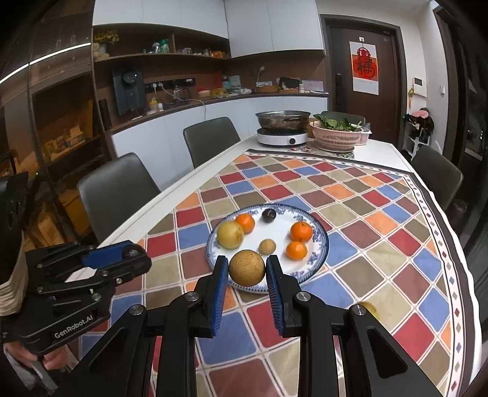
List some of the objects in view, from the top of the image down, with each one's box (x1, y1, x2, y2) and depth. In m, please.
1. metal pot: [256, 111, 311, 130], 0.691 m
2. black chair: [322, 111, 365, 126], 1.068 m
3. green leafy vegetable: [314, 112, 361, 132], 0.744 m
4. black chair: [183, 117, 240, 168], 0.933 m
5. pink plastic basket: [310, 121, 362, 152], 0.683 m
6. white induction cooker: [257, 128, 308, 146], 0.759 m
7. black chair: [77, 153, 160, 242], 0.694 m
8. blue and white plate: [206, 203, 329, 293], 0.305 m
9. dark purple fruit: [262, 208, 276, 223], 0.378 m
10. orange tangerine: [235, 213, 255, 234], 0.355 m
11. orange tangerine: [289, 221, 313, 242], 0.317 m

